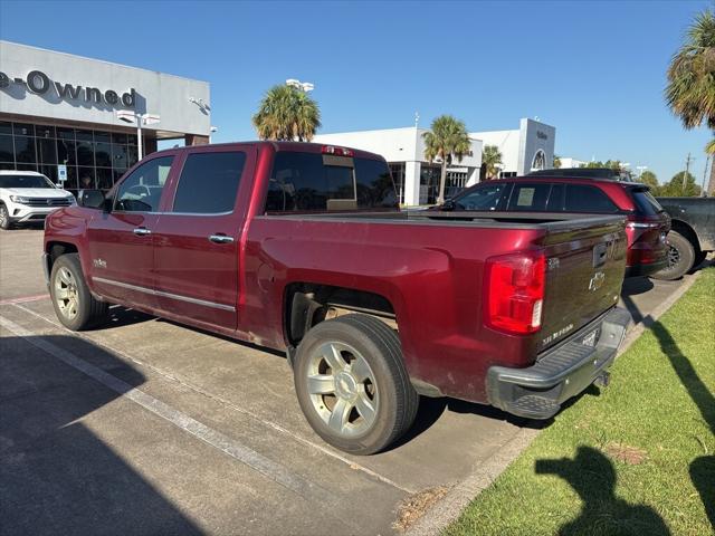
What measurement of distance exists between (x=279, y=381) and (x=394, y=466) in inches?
64.8

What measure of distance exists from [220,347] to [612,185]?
5689 mm

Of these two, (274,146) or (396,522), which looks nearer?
(396,522)

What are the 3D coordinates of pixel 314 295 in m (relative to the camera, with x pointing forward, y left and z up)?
(3.75, 0.30, -0.19)

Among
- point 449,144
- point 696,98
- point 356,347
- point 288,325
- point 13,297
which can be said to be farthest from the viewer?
point 449,144

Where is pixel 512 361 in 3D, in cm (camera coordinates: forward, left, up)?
(267, -78, -47)

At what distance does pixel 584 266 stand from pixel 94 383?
3.90 meters

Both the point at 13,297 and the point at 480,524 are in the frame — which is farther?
the point at 13,297

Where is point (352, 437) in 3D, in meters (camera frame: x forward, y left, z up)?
(3.33, 0.03, -1.06)

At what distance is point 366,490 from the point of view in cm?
302

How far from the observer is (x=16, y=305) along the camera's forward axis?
7.21 meters

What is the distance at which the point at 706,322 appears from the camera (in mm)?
6387

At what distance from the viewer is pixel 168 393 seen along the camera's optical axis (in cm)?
428

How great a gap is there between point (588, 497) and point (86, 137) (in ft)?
102

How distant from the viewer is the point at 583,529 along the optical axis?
8.49 feet

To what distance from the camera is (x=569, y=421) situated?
12.4 feet

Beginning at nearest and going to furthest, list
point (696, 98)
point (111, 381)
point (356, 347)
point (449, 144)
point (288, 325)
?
1. point (356, 347)
2. point (288, 325)
3. point (111, 381)
4. point (696, 98)
5. point (449, 144)

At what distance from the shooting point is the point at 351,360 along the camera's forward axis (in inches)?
133

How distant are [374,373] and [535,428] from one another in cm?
140

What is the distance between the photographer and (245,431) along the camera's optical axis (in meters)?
3.68

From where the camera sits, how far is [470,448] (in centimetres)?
357

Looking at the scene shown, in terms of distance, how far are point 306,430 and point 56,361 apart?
279 centimetres

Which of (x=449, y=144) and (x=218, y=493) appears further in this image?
(x=449, y=144)
